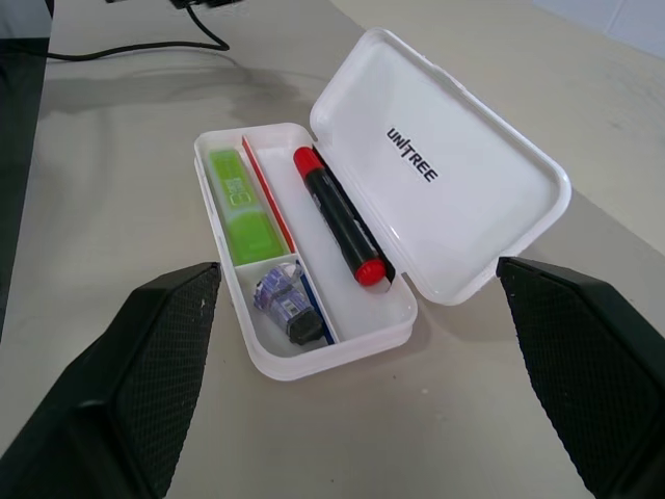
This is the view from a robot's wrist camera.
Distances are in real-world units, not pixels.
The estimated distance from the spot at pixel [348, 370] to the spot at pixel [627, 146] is 37.0 cm.
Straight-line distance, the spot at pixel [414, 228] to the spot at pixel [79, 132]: 27.5 cm.
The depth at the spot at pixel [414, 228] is 25.2 cm.
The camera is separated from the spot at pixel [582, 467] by 6.8 cm.
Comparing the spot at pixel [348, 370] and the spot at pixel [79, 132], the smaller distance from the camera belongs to the spot at pixel [348, 370].
